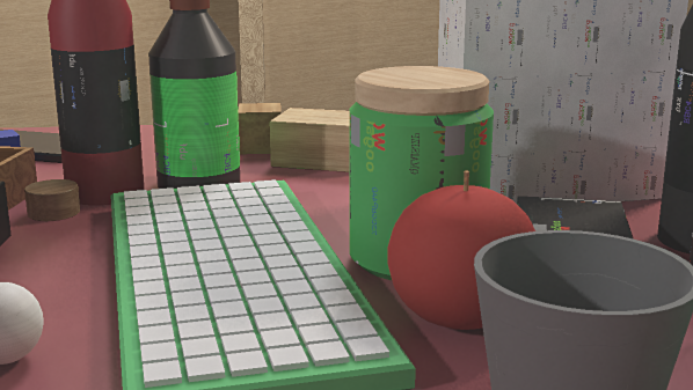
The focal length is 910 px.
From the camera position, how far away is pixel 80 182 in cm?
67.1

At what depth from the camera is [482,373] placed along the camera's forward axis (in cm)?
43.5

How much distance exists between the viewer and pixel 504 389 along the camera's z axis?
36.0 centimetres

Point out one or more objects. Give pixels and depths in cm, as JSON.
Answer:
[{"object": "bottle", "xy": [194, 97], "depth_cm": 67.4}, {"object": "cup", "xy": [580, 360], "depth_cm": 33.1}]

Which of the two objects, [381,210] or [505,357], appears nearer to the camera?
[505,357]

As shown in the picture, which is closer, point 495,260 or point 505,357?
point 505,357

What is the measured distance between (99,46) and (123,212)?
122 mm

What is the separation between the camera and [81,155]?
664mm

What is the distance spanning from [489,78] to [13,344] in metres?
0.361

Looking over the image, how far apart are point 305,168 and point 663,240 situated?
298 mm

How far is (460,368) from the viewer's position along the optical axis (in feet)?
1.440

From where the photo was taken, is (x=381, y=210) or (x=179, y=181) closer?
(x=381, y=210)

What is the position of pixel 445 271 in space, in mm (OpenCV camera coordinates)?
(48, 37, 442)

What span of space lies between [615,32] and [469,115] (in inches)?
7.36

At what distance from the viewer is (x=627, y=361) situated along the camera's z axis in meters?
0.331

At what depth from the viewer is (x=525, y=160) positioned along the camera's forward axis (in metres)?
0.655

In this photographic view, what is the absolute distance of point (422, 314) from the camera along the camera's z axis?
0.464 metres

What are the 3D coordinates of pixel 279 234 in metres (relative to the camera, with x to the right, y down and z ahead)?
(-0.042, 0.025, 0.567)
